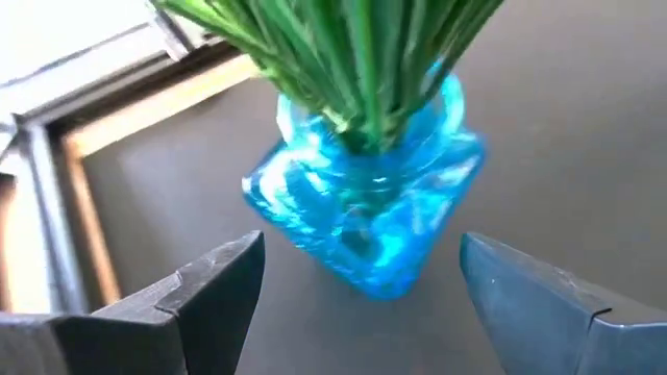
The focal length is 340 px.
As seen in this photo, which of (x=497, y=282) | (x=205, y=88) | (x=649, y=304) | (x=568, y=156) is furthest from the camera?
(x=205, y=88)

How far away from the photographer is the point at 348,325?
0.195m

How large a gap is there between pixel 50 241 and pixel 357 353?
0.694ft

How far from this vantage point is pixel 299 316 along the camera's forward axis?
200mm

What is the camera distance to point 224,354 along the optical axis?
0.252ft

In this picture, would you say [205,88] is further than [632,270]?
Yes

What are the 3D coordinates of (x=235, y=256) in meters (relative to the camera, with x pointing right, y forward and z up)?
(-0.025, 0.083, -0.016)

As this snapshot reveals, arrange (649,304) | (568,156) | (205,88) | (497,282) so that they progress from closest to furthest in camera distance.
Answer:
(497,282), (649,304), (568,156), (205,88)

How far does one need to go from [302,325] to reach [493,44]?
24.8cm

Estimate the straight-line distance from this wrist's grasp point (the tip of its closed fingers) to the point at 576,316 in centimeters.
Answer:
5.9

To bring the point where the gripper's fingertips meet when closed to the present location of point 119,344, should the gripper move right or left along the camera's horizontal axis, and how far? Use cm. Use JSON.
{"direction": "left", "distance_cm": 3.8}

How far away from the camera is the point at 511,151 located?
226mm

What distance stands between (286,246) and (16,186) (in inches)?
7.96

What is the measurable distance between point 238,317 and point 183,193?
0.180m

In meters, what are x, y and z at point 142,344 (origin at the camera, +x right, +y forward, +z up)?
(-0.028, 0.048, -0.022)

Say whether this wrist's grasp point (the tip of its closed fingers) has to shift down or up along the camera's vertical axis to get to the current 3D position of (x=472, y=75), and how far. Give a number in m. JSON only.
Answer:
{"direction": "up", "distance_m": 0.106}

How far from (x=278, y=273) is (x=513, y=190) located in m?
0.159

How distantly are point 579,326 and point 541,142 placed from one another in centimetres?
19.8

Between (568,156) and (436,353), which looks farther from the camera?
(568,156)

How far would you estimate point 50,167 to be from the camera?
0.794 feet

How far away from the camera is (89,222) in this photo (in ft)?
0.769

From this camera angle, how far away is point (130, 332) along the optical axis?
1.79 inches

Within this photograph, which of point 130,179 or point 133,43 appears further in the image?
point 133,43

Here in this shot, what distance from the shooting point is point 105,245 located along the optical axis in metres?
0.231

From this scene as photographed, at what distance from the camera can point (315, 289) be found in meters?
0.205

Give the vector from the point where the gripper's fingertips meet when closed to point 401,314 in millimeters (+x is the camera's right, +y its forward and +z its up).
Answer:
(28, 85, -52)

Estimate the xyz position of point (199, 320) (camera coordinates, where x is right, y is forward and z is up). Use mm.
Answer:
(-26, 64, -25)
